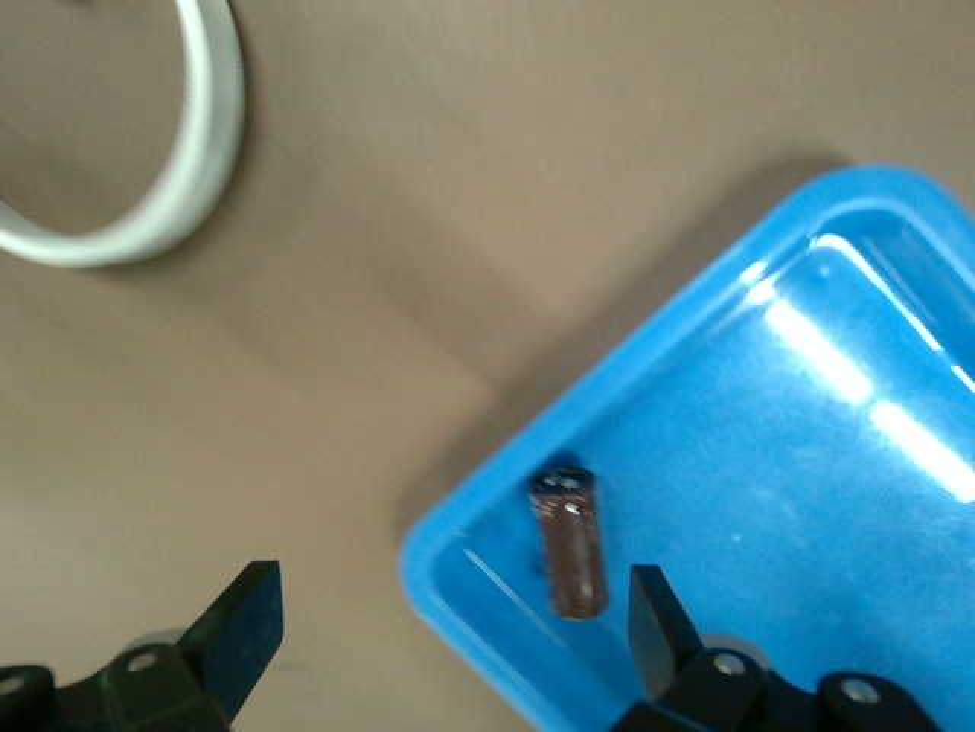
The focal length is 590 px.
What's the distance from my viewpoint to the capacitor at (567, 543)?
roughly 0.251 metres

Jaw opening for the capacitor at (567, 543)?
roughly 0.024 metres

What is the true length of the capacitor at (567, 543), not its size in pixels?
roughly 0.067 metres

